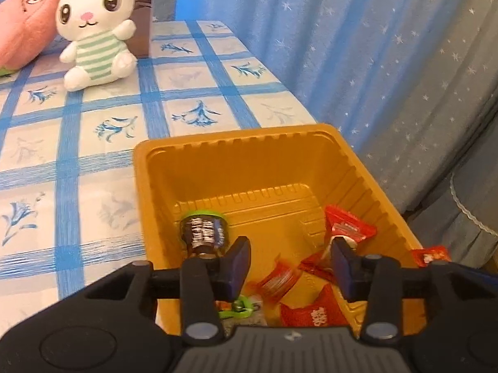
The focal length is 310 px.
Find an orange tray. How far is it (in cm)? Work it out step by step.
Position in the image: (271, 180)
Opposite edges: (270, 128), (281, 255)
Apparent size = √((281 − 270)² + (255 − 128)²) = 127 px
Actual size ≈ 12.8 cm
Distance from the camera = focal length × actual size / apparent size = 310 × 12.8 / 127 = 31.2 cm
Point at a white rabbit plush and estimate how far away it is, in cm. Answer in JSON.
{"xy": [94, 12], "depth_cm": 31.2}
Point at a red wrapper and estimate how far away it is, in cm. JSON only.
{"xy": [322, 314], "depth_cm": 22.6}
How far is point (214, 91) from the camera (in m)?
0.445
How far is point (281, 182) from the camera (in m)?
0.347
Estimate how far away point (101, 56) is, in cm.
35.1
